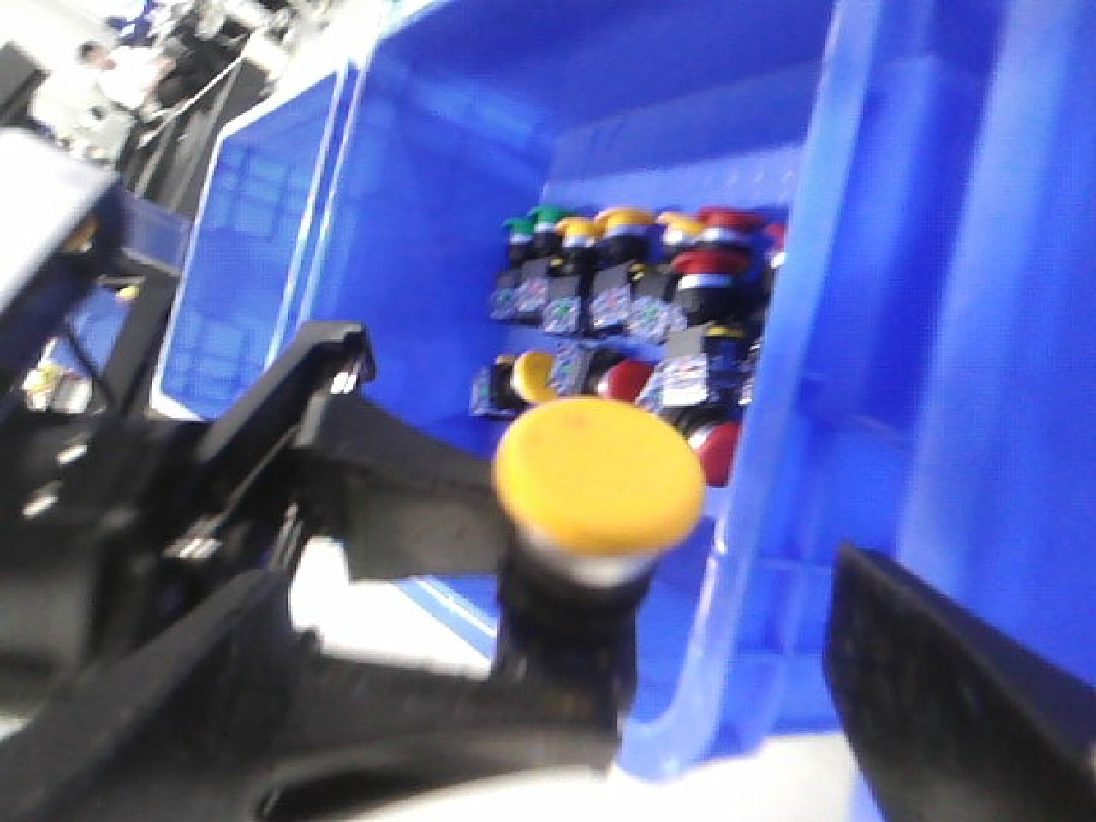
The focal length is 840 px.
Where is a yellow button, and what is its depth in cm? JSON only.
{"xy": [595, 475], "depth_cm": 14.1}
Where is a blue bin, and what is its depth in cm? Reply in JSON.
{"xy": [918, 129], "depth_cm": 22.9}
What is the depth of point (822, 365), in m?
0.222
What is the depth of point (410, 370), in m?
0.592
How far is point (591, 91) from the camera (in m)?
0.547
